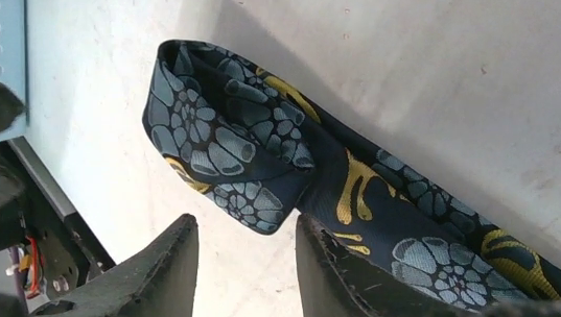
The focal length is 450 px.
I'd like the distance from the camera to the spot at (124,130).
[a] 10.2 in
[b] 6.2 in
[a] 10.2 in
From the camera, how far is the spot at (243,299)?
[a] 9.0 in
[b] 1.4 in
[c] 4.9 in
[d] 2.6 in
[a] 9.0 in
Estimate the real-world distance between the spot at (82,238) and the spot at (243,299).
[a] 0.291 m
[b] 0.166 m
[b] 0.166 m
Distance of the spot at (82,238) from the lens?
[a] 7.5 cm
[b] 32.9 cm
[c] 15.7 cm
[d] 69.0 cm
[b] 32.9 cm
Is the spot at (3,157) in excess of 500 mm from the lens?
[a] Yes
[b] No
[b] No
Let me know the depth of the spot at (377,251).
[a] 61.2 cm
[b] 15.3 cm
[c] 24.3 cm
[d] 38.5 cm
[b] 15.3 cm
